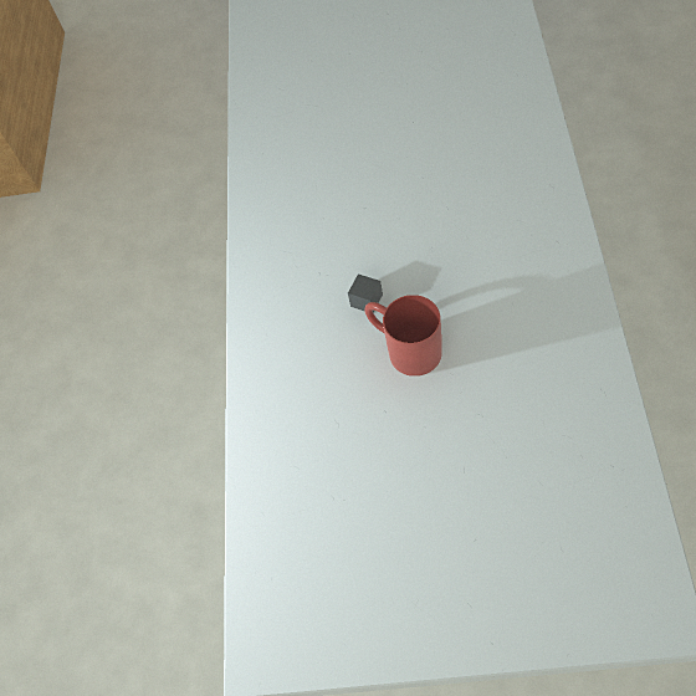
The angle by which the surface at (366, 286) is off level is 0 degrees.
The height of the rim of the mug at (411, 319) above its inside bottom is 7.7 centimetres.
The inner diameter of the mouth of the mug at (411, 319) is 6.7 centimetres.
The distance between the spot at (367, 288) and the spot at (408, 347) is 13.6 centimetres.
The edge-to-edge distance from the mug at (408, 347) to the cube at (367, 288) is 2.1 centimetres.
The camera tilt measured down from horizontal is 59 degrees.
